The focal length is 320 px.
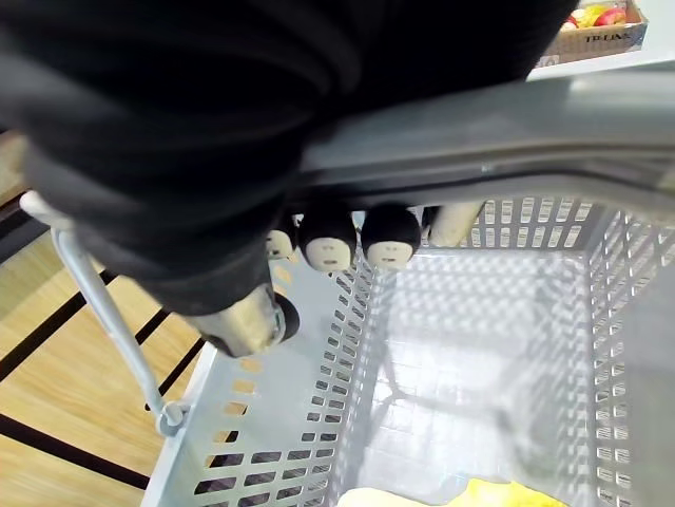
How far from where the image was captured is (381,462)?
295 millimetres

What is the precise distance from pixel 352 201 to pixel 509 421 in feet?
0.930

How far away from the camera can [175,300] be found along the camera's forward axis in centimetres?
7.1

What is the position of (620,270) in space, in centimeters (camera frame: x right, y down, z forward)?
(22.3, 0.4, 24.2)

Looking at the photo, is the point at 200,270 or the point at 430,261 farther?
the point at 430,261

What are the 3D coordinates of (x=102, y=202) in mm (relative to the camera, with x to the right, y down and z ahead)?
(-35, -10, 49)

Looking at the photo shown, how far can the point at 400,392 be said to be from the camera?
317mm

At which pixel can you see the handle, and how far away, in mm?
[476, 158], 63 mm

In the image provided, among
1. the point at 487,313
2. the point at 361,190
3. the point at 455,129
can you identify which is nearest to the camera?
the point at 455,129

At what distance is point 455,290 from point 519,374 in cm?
9.6

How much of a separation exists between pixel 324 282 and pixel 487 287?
0.574 ft

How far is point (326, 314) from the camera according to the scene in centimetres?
28.9

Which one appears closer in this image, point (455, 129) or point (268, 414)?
point (455, 129)

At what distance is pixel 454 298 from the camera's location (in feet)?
1.110

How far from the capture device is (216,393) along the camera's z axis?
0.183 metres

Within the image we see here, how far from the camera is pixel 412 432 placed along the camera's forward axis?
298 millimetres

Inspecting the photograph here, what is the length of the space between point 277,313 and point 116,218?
0.202 feet

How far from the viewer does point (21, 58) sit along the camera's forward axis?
0.037 m
